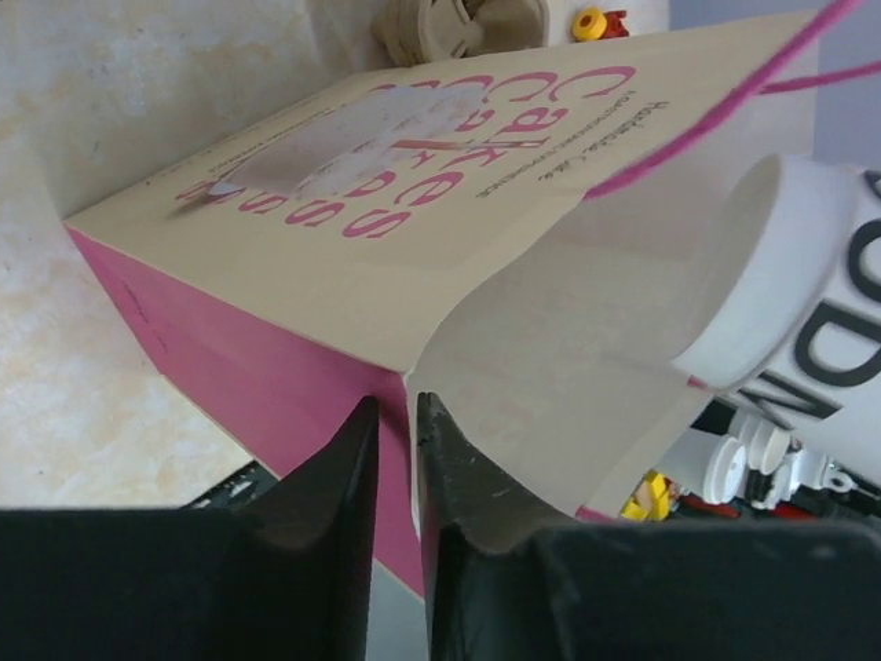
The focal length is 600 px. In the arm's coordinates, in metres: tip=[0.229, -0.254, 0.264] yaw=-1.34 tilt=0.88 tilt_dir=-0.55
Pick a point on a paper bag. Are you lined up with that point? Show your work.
Paper bag: pixel (292, 299)
Where the gripper would land if it went straight down: (107, 267)
Error right in the picture ~ -0.012 m (measured parallel to the ground, though from here the point appears right of the landing spot)
Error up in the picture ~ 0.024 m (measured parallel to the ground, though from here the point appears below the landing spot)
Picture right, in the arm's axes = (cos(yaw), sin(yaw)) = (cos(-1.34), sin(-1.34)) = (0.229, -0.973)
Picture up, in the arm's axes = (-sin(yaw), cos(yaw)) = (0.973, 0.229)
Move = error right * picture right + error up * picture up = -0.012 * (0.229, -0.973) + 0.024 * (0.973, 0.229) = (0.021, 0.017) m
Goal = tip + move = (0.229, -0.254) + (0.021, 0.017) = (0.250, -0.237) m
Distance to move = sqrt(0.021**2 + 0.017**2) = 0.027 m
Lined up (within 0.02 m)? 0.027 >= 0.02, so no
